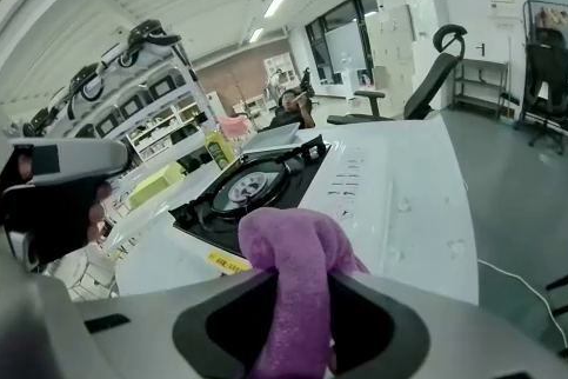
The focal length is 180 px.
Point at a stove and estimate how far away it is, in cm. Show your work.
Location: (287, 178)
Edges: (199, 239), (324, 143)
Span in pixels = sqrt((324 - 199)^2 + (239 - 143)^2) = 158 px
True span ≈ 23.1 cm
Depth = focal length * true span / span in pixels = 180 * 23.1 / 158 = 26.3 cm
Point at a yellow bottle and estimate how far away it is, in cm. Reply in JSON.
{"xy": [216, 144], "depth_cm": 44.5}
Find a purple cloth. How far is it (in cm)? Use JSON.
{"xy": [300, 243], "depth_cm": 9.0}
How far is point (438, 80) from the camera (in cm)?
58.7
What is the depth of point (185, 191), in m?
1.532
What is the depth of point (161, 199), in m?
1.618
